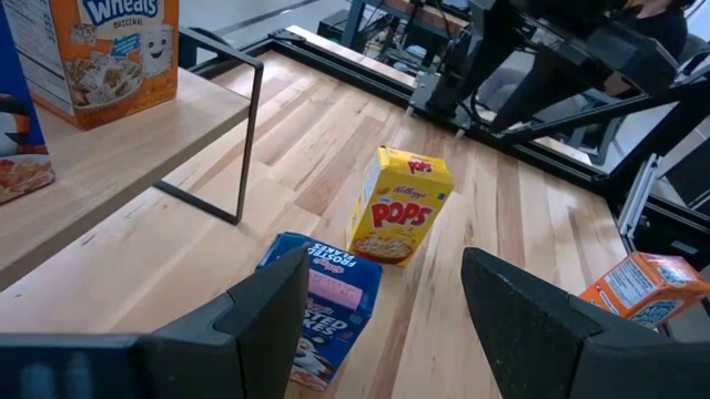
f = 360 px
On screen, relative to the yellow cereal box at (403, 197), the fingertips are lower.
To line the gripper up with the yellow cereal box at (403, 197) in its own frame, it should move 3 centimetres to the right and 6 centimetres down.
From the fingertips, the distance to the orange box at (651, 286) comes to 34 centimetres.
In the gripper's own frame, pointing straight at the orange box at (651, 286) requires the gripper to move down.
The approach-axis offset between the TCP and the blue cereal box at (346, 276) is 9 centimetres.
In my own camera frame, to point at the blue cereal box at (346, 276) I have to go down.
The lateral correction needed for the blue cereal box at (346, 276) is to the left.
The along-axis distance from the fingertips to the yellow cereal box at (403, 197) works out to 23 centimetres.
